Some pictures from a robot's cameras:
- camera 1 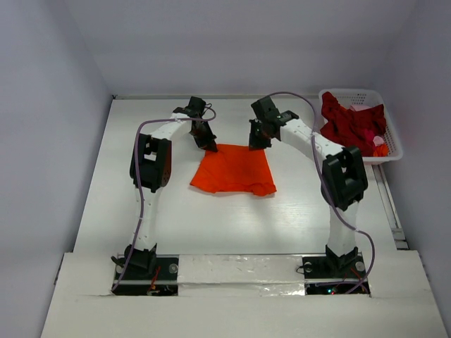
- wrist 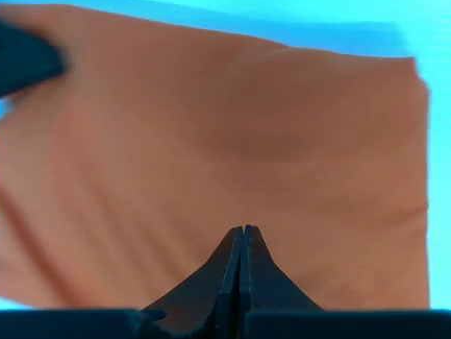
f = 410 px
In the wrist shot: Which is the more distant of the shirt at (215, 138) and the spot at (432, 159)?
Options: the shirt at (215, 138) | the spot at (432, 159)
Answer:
the shirt at (215, 138)
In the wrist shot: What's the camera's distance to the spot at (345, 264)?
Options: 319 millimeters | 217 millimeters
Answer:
217 millimeters
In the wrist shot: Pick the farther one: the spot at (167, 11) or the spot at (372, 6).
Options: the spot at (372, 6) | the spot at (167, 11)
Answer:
the spot at (167, 11)
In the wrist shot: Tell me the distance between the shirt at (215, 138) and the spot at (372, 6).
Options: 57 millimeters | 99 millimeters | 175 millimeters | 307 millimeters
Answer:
99 millimeters
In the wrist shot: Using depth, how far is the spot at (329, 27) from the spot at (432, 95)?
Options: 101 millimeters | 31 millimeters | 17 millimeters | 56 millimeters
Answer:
56 millimeters
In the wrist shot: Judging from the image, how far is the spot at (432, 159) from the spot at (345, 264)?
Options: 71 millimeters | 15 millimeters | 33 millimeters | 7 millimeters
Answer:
71 millimeters
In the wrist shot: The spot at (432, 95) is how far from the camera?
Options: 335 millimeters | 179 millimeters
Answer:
179 millimeters
